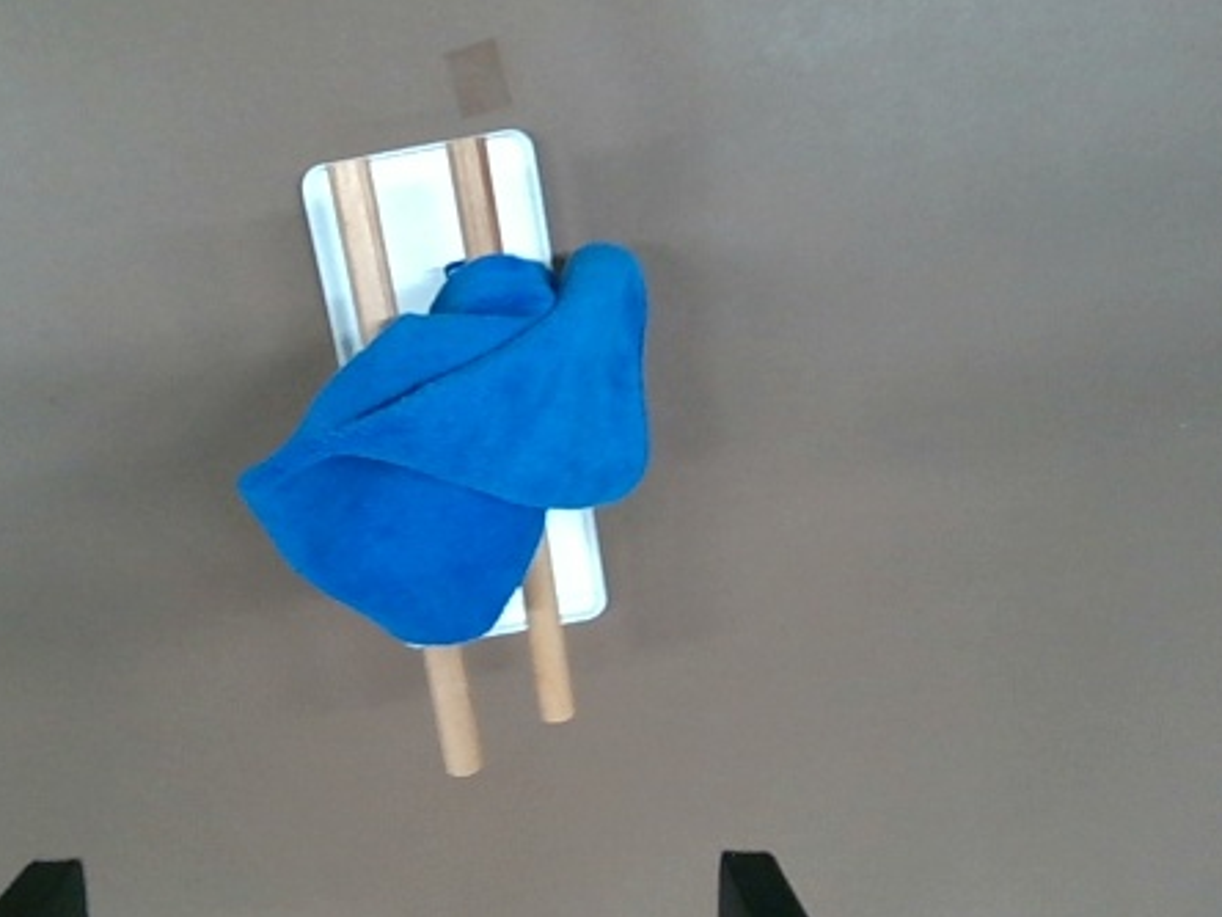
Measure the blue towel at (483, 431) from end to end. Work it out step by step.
Actual size: about 18.3 cm
Opposite edges: (323, 589), (642, 277)
Size in the image = sqrt((642 - 323)^2 + (589 - 277)^2) = 446 px
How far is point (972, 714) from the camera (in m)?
0.57
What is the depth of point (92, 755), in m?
0.56
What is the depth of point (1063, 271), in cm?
50.2
